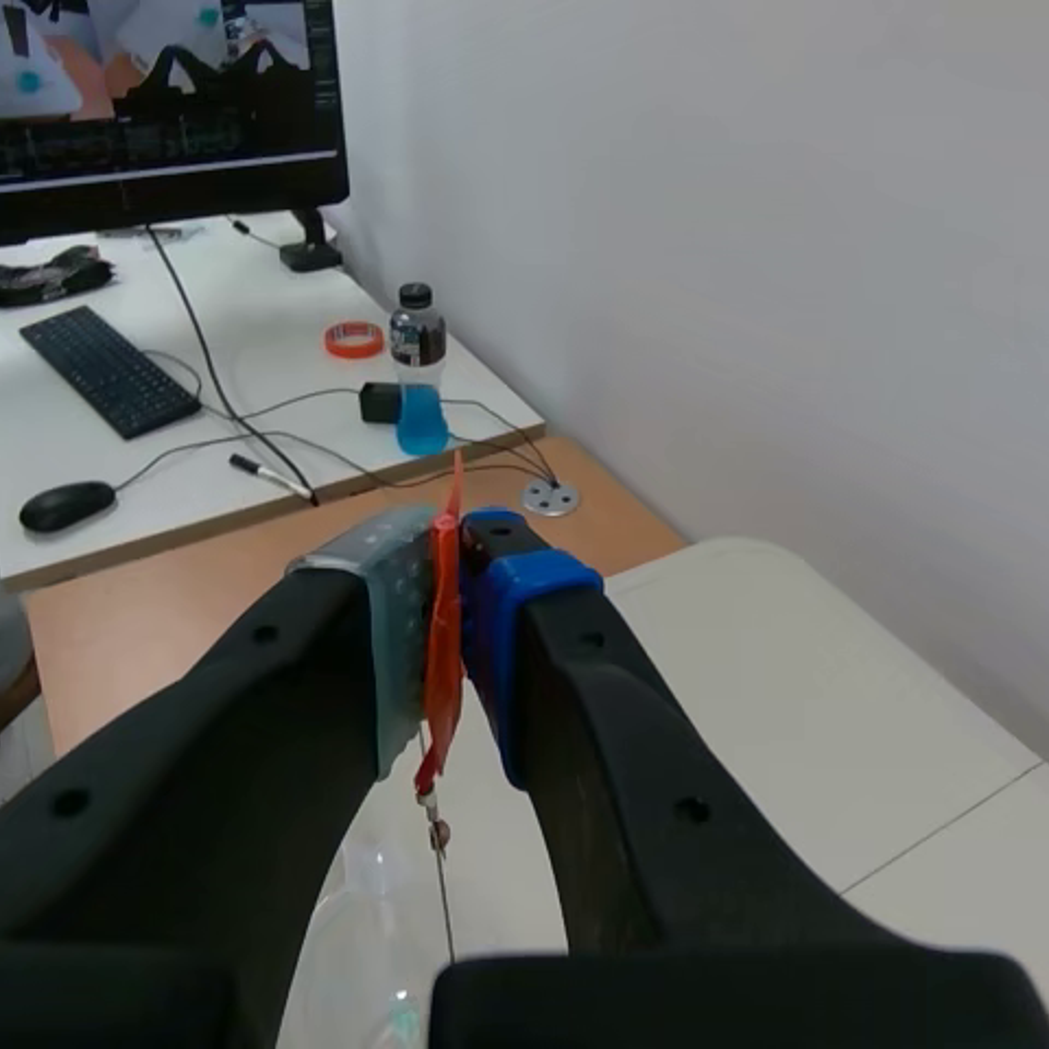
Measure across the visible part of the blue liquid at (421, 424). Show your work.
Physical span: about 9.0 cm
Endpoints: (421, 385), (421, 453)
Span in pixels = 453 - 385 = 68 px
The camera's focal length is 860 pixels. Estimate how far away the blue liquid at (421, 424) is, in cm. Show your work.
Distance = focal length * physical span / span in pixels = 860 * 9.0 / 68 = 113.8 cm
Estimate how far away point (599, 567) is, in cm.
98.9
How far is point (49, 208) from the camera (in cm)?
122.3
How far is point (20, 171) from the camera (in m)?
1.18
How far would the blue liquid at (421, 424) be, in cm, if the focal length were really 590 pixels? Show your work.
Distance = focal length * physical span / span in pixels = 590 * 9.0 / 68 = 78.1 cm
